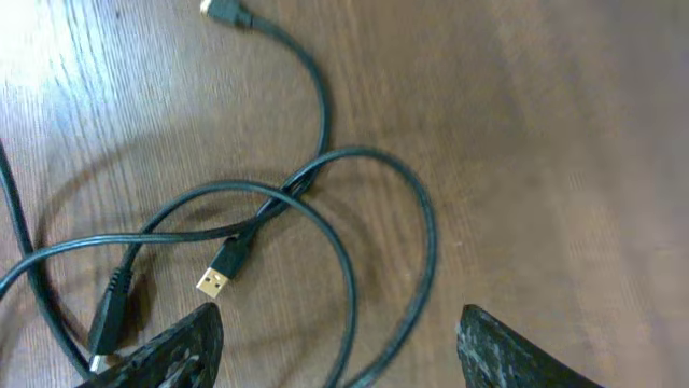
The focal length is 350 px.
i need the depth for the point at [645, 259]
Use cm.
19.8 cm
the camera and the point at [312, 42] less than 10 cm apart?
no
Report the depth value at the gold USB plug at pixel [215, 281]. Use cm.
18.7 cm
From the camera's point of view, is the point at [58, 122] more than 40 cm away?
no
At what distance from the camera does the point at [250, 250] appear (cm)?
20.0 cm
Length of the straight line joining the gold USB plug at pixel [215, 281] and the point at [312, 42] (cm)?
15.4 cm
